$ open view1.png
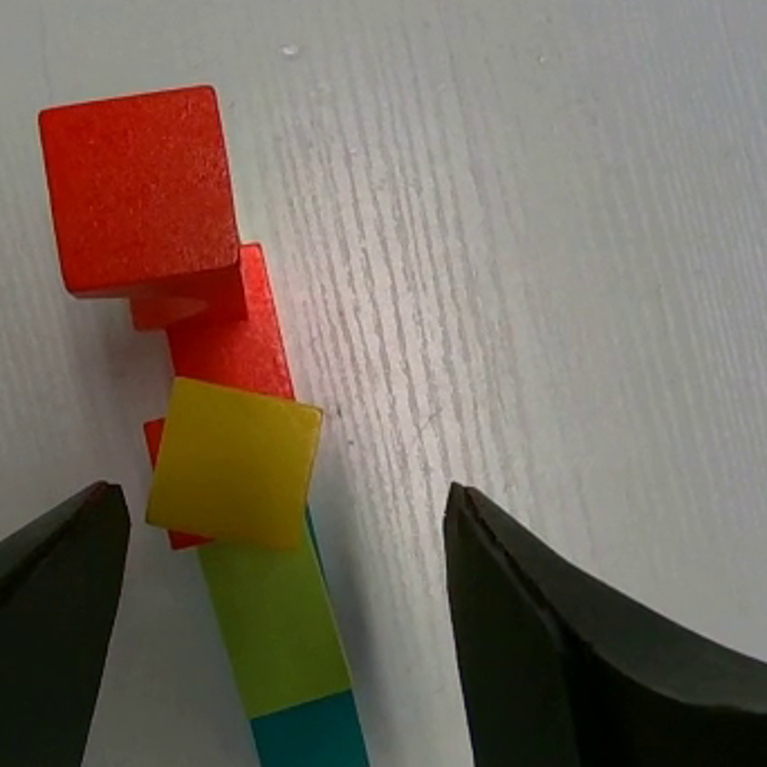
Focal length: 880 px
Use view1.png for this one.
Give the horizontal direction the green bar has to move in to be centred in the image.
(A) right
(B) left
(A) right
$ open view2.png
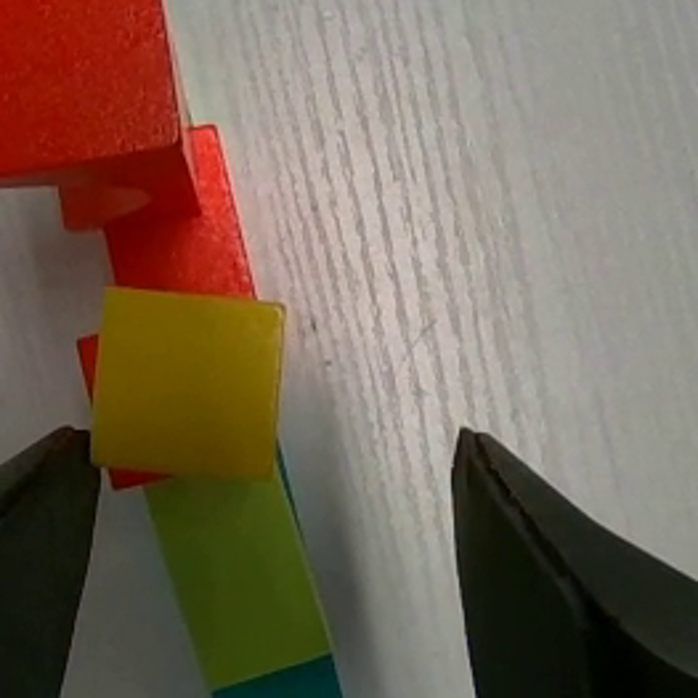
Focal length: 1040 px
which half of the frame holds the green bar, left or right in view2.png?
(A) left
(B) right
(A) left
